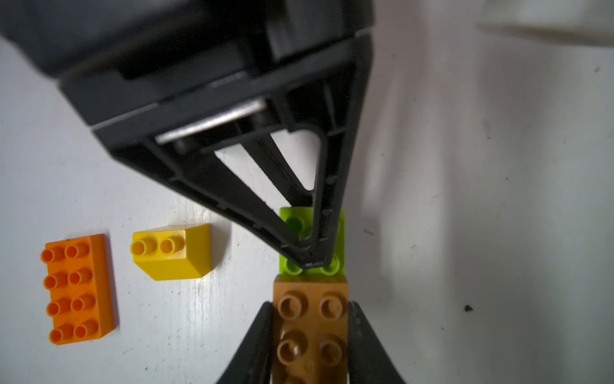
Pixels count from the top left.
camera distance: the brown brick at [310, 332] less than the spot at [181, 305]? Yes
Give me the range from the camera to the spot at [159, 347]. 0.147 metres
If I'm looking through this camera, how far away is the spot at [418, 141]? 0.144 metres
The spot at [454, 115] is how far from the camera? 0.144 metres
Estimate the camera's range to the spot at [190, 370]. 0.146 metres
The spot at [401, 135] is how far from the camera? 0.145 metres
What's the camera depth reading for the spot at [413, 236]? 0.143 metres
